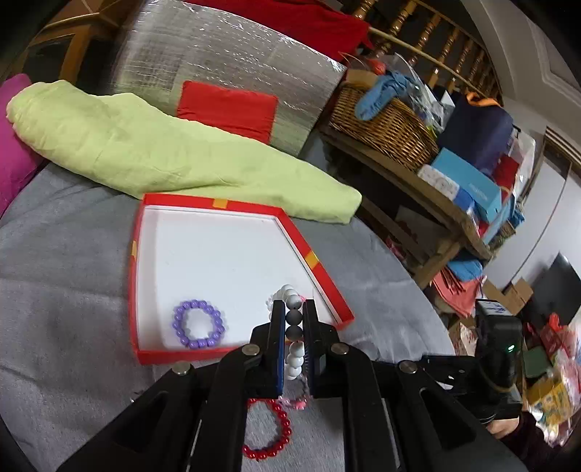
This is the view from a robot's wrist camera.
(1) Say which is nearer to the lens: the spot at pixel 425,194 or the spot at pixel 460,368.
Solution: The spot at pixel 460,368.
(2) Can you tell how far the spot at pixel 462,322 is from the camera?
Solution: 94.7 cm.
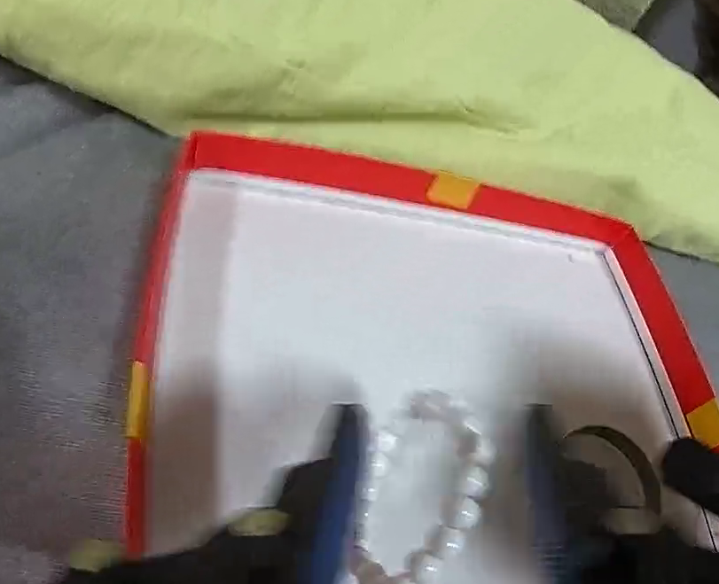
(3) Say which is nearer to the lens: the spot at pixel 685,14 or the spot at pixel 671,66.
Solution: The spot at pixel 671,66.
(4) Can you tell how far the spot at pixel 421,197 is from the camera?
Solution: 28.1 cm.
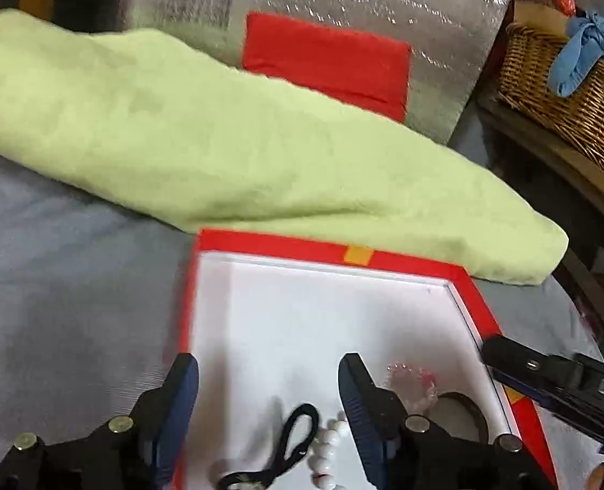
(5) Say which is nearer to the lens: the spot at pixel 440,465 or the spot at pixel 229,330.
Solution: The spot at pixel 440,465.
(6) Can you tell how far the spot at pixel 25,125 is from the camera?
Solution: 18.8 cm.
